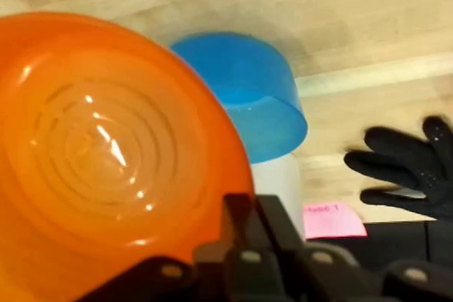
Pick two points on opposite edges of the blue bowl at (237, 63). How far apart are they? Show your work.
True span ≈ 9.9 cm
Edges: (213, 32), (294, 148)
Span in pixels = √((294 − 213)² + (148 − 32)²) = 141 px
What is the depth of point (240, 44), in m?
0.35
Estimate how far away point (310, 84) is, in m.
0.40
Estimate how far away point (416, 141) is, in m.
0.45
